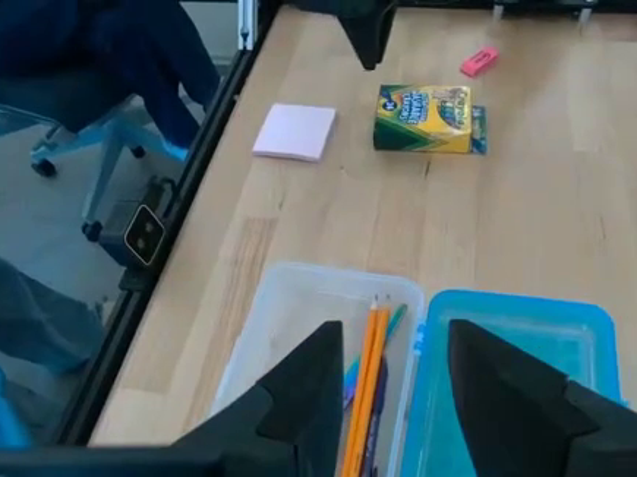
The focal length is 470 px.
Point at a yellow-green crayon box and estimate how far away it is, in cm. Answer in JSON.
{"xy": [425, 111], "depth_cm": 49.9}
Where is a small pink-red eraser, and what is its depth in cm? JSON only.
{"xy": [481, 60], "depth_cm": 56.5}
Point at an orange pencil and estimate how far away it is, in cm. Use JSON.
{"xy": [366, 381], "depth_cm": 35.5}
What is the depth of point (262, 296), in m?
0.411
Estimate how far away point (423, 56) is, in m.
0.583
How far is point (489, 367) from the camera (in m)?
0.083
